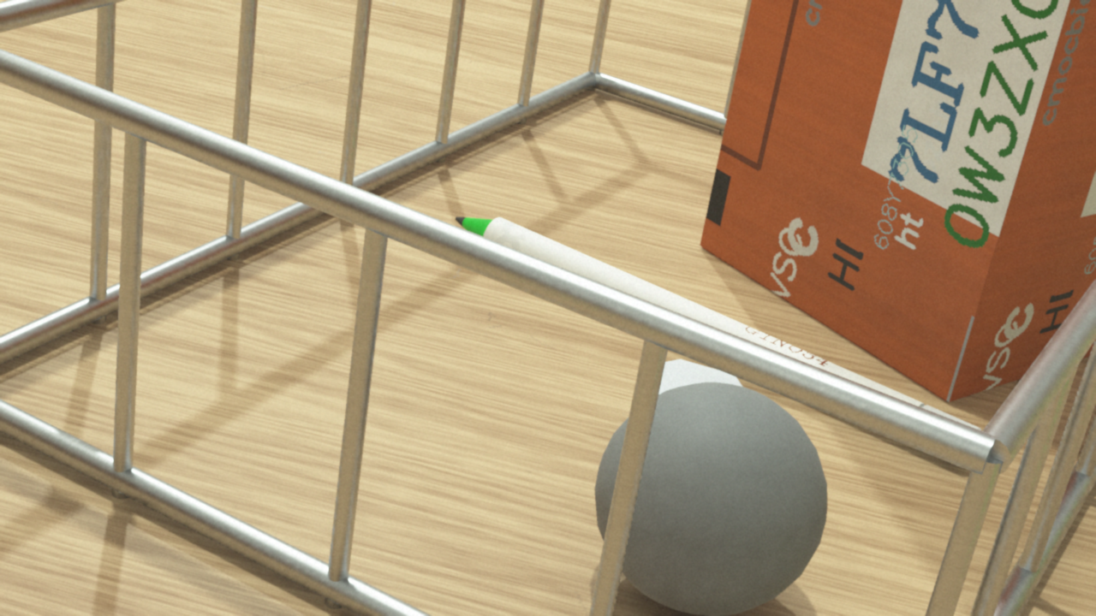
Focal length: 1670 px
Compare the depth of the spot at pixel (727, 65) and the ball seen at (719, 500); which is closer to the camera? the ball seen at (719, 500)
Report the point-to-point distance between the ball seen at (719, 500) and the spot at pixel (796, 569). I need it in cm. 2.2 centimetres
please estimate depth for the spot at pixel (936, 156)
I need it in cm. 39.0 centimetres
